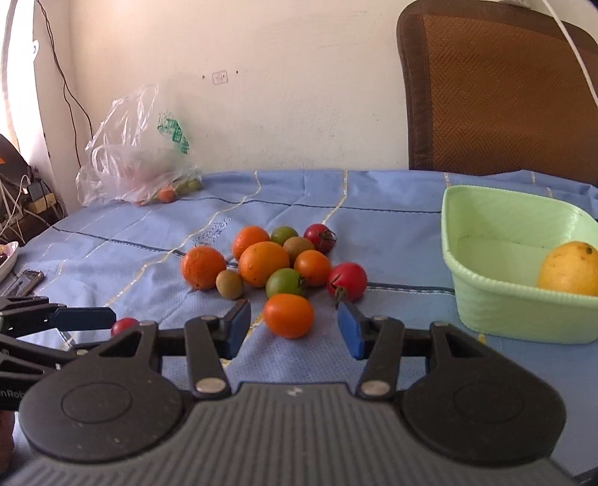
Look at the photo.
What distance is pixel [387, 182] from the camera at?
15.2 inches
How far from the camera would you say pixel [314, 46] is?
13.9 inches
Work out how far pixel [74, 228] is from the camera's viewpoint.
17.7 inches
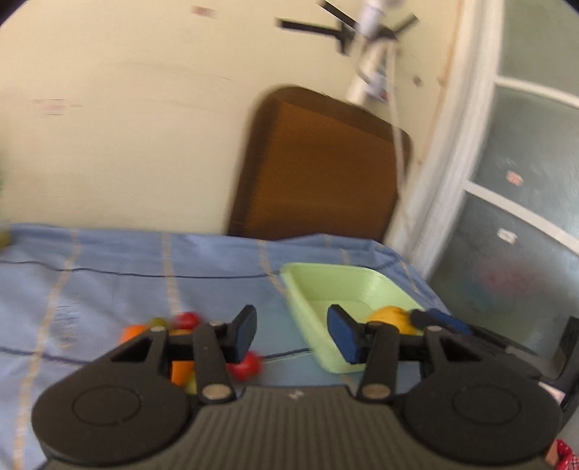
What distance is pixel [253, 117] from the camera at?
14.3 inches
How far from the camera would you say pixel [129, 275] is?
12.3 inches
Work out how far pixel [515, 166] is from the camera's viewpoint.
15.5 inches
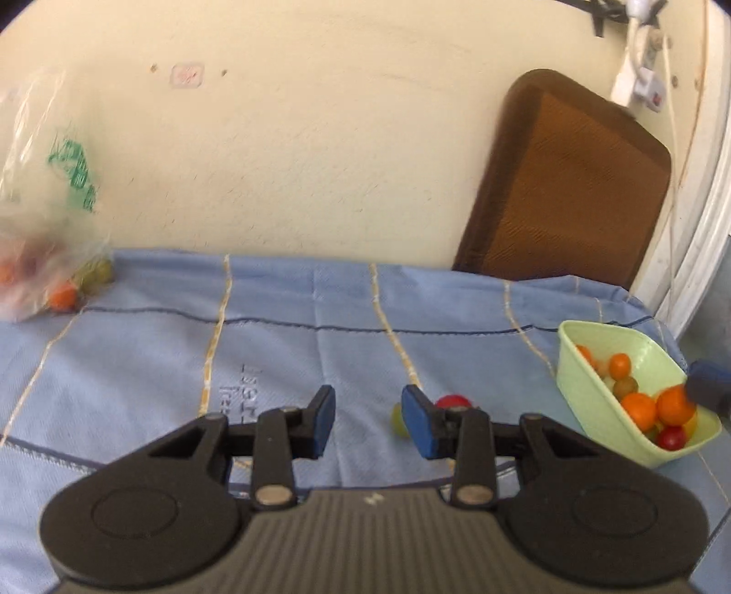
What distance is pixel [428, 278] from the camera at?
15.0 inches
How far from the camera would you say pixel [146, 207] is?
11.5 inches
Work out how far pixel [192, 336] is from the camera's viewpoint.
9.7 inches
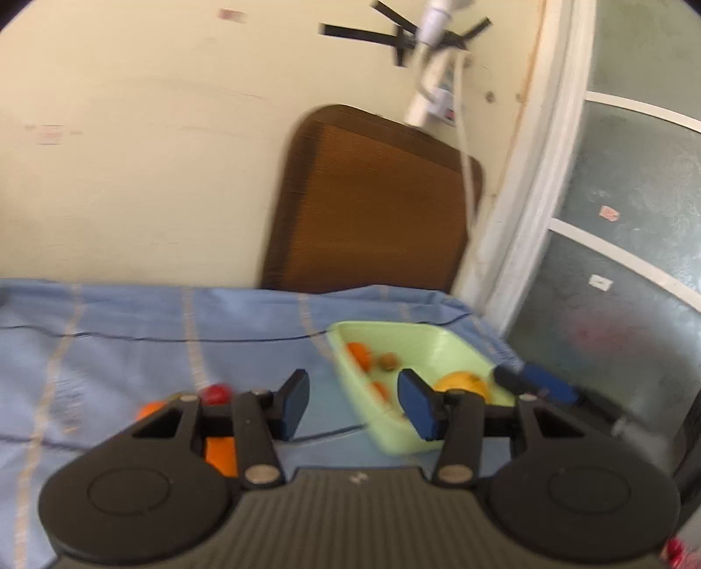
What distance is pixel [356, 254] from the camera at?
19.1 inches
How far from the camera would you say pixel [617, 233] is?
15.9 inches
Work out how far pixel [384, 79] is from the camera's viewpoint.
15.2 inches
